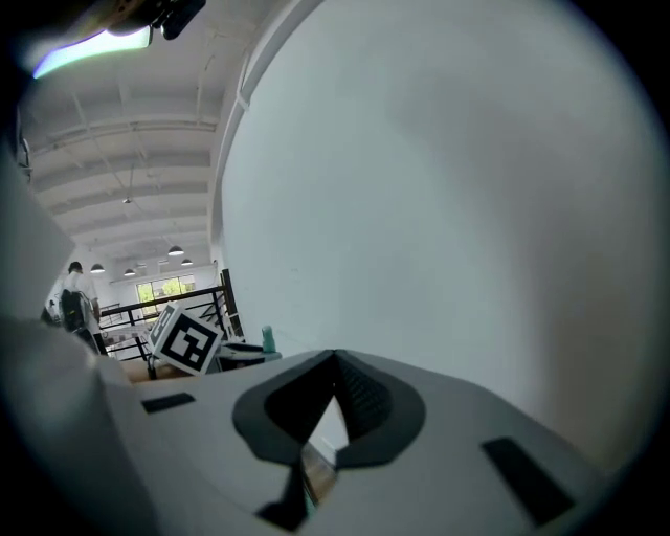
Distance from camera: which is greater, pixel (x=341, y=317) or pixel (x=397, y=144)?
pixel (x=341, y=317)

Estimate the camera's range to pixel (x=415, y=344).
18.0 centimetres

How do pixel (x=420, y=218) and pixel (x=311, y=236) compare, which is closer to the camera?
pixel (x=420, y=218)

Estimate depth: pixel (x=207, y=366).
13.6 centimetres

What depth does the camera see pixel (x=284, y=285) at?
42.2 centimetres

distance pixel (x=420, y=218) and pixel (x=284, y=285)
36.8 centimetres

